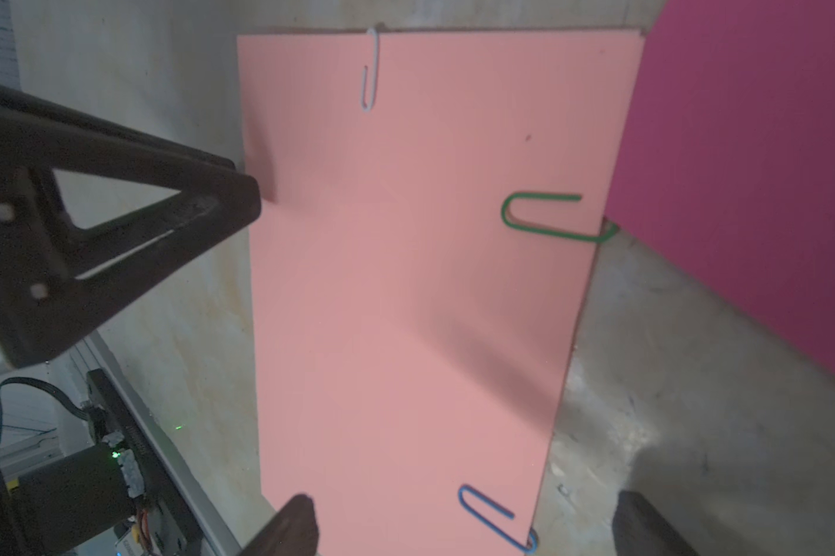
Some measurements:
**Question:** If you cut the picture in two and binned the half with the green paperclip at (551, 220), which half, right or left, did you bin?
**Answer:** right

**Question:** When handing tools across in bottom-to-top image order, which of the blue paperclip at (496, 518) or the green paperclip at (551, 220) passes over last?
**Answer:** the green paperclip

**Question:** If each object's y is its pixel distance from the top edge of the image, which is nearer zero, the blue paperclip at (496, 518) or the green paperclip at (551, 220)?
**Answer:** the green paperclip

